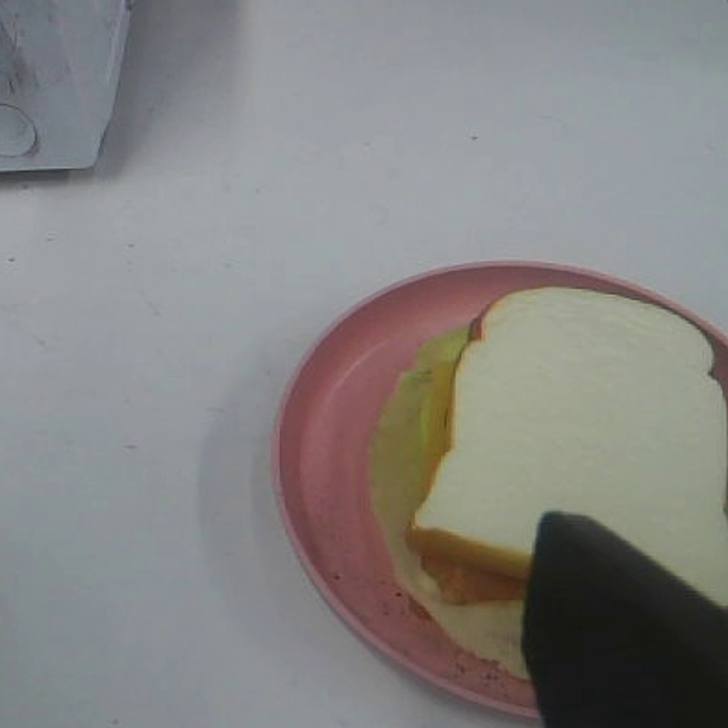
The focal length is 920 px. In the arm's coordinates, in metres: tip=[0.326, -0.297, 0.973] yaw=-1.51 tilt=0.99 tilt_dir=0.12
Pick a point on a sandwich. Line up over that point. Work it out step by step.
Sandwich: at (589, 426)
Spot straight below the gripper: below the image
Error right in the image ≈ 0.116 m
Error up in the image ≈ 0.134 m
Image right, in the arm's axes = (cos(yaw), sin(yaw)) = (cos(-1.51), sin(-1.51)) = (0.061, -0.998)
Image up, in the arm's axes = (-sin(yaw), cos(yaw)) = (0.998, 0.061)
Move = error right × image right + error up × image up = 0.116 × (0.061, -0.998) + 0.134 × (0.998, 0.061) = (0.141, -0.108) m
Goal = tip + move = (0.326, -0.297) + (0.141, -0.108) = (0.467, -0.405) m
Length of the move = √(0.141² + (-0.108)²) = 0.178 m
Lined up before the move (within 0.02 m)? 0.178 ≥ 0.02, so no
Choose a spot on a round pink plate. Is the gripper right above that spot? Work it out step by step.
Round pink plate: at (338, 469)
Spot straight below the gripper: below the image
Error right in the image ≈ 0.023 m
Error up in the image ≈ 0.145 m
Image right, in the arm's axes = (cos(yaw), sin(yaw)) = (cos(-1.51), sin(-1.51)) = (0.061, -0.998)
Image up, in the arm's axes = (-sin(yaw), cos(yaw)) = (0.998, 0.061)
Move = error right × image right + error up × image up = 0.023 × (0.061, -0.998) + 0.145 × (0.998, 0.061) = (0.146, -0.014) m
Goal = tip + move = (0.326, -0.297) + (0.146, -0.014) = (0.472, -0.311) m
Length of the move = √(0.146² + (-0.014)²) = 0.147 m
Lined up (within 0.02 m)? 0.147 ≥ 0.02, so no
